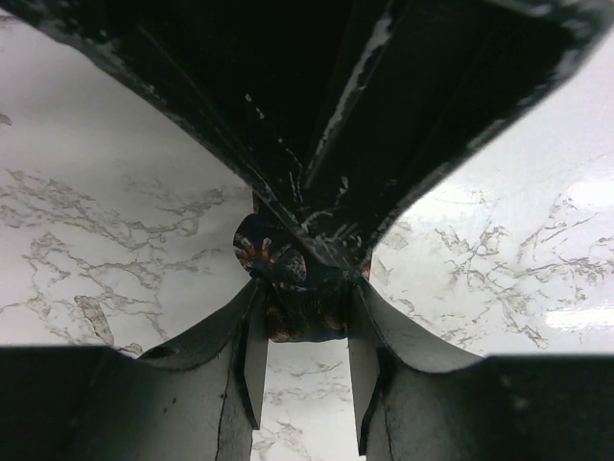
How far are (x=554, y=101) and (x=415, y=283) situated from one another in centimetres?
9.1

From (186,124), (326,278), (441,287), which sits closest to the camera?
(186,124)

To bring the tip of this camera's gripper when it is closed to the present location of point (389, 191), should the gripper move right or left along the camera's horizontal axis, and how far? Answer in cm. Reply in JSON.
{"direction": "right", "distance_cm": 1.7}

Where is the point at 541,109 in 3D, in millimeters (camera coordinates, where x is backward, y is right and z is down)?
(-145, 89, -48)

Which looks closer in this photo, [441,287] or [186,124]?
[186,124]

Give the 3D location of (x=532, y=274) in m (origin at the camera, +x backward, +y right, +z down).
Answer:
(-0.169, 0.099, 0.019)

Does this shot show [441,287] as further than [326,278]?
Yes

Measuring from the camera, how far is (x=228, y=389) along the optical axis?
0.207 feet

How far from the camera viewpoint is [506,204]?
157 mm

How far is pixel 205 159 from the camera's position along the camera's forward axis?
5.66 inches

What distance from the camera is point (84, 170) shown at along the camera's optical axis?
0.14 meters

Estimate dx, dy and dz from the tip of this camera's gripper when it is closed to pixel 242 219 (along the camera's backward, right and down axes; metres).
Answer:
(-0.003, -0.027, -0.024)

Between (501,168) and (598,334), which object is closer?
(501,168)

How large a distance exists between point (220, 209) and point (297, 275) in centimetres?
4.9

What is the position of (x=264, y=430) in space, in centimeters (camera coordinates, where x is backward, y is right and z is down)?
(-18.9, -2.4, 10.0)

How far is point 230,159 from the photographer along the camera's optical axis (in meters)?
0.07

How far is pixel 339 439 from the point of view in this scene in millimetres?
194

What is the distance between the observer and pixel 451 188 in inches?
6.05

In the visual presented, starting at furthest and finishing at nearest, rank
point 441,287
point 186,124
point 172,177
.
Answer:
point 441,287, point 172,177, point 186,124

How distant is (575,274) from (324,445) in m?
0.15

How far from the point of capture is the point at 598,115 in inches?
5.78

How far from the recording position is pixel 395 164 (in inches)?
2.77

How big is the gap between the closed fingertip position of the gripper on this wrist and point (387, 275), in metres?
0.04

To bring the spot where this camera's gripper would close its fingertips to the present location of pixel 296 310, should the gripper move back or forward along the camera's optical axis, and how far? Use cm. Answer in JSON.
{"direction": "back", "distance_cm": 2.1}

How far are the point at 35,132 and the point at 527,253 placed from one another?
8.02 inches

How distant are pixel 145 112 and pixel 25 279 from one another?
0.09 meters

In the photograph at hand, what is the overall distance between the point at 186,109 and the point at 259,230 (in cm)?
6.5
